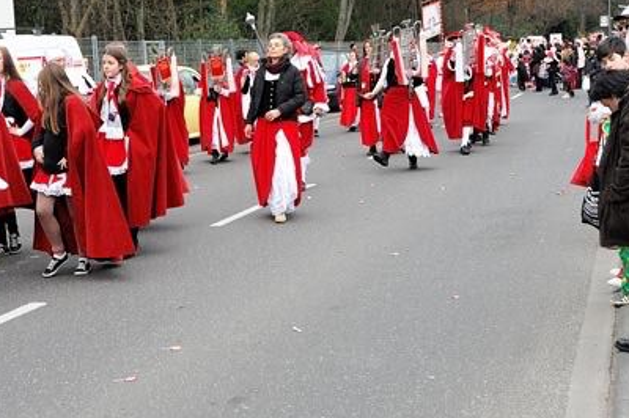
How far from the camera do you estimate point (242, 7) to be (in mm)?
47987

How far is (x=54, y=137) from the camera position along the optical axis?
8465 mm

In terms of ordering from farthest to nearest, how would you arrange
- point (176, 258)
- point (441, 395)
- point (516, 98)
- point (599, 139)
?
point (516, 98)
point (176, 258)
point (599, 139)
point (441, 395)

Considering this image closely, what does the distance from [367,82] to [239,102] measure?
7.50 ft

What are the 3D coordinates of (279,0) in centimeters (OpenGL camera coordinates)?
(-166, 972, -5085)

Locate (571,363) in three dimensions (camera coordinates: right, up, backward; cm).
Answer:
(142, -86, -614)

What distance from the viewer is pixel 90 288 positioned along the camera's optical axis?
8.23 m

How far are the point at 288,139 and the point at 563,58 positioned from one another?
28543mm

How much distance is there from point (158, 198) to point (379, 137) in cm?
695

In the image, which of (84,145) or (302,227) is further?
(302,227)

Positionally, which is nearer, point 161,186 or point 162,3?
point 161,186

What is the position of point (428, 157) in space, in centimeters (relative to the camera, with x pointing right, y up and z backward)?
(180, 81, -1740)

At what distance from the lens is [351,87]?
23707mm

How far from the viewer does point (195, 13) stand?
145 feet

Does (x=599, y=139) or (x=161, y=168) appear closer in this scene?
(x=599, y=139)

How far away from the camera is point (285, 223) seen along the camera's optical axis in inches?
437

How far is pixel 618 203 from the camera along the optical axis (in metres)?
5.72

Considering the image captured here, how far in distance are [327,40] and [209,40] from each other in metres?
18.4

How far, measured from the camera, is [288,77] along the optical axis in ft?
37.5

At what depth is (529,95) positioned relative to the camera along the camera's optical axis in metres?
38.4

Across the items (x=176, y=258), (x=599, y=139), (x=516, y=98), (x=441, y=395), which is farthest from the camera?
(x=516, y=98)

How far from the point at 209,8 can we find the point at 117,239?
3718cm

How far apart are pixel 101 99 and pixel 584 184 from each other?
13.7ft
